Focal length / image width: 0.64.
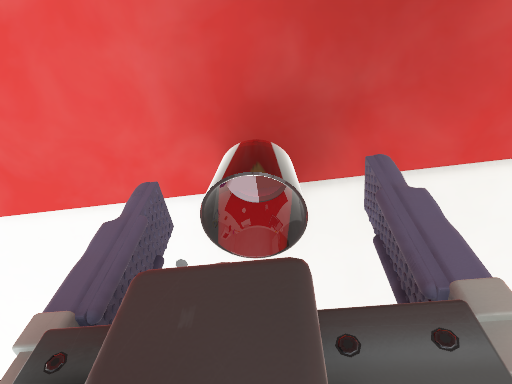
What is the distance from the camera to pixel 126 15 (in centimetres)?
16.6

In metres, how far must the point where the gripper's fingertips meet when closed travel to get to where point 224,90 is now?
0.066

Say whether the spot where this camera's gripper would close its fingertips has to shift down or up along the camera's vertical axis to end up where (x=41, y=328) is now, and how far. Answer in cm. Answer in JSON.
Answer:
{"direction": "down", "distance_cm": 3.6}

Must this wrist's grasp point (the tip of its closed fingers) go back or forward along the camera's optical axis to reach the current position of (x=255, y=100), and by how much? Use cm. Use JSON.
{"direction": "forward", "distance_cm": 2.8}

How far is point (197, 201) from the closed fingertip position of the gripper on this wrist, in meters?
0.088

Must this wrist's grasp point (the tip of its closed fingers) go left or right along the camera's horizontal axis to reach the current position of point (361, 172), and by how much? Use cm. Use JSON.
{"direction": "right", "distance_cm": 6.4}

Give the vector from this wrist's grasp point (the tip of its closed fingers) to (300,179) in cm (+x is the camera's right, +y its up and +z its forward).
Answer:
(2.6, 0.9, 5.5)

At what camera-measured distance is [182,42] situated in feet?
0.563

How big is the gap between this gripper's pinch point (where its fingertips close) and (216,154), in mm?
60

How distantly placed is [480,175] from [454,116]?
0.177ft

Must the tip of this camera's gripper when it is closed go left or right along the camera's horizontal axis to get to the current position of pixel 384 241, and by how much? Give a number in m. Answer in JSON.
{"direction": "right", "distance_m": 0.046}

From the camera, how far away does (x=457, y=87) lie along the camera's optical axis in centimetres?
17.9

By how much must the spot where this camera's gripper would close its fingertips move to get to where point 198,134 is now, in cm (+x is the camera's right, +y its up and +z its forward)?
(-3.8, 3.5, 4.1)

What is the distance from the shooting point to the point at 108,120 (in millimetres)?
196

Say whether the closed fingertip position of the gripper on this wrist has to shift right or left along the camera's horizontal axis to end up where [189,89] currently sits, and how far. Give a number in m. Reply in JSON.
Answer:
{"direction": "left", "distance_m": 0.040}

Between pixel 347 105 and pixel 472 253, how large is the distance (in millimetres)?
117

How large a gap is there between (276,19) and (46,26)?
0.386 feet

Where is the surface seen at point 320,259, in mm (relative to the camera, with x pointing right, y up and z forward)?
(51, -53, 260)

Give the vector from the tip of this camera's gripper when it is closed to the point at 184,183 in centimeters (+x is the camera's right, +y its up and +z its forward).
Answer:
(-5.0, 0.6, 6.0)

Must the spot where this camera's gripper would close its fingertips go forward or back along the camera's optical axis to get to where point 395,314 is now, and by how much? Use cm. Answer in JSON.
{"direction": "back", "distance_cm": 9.1}
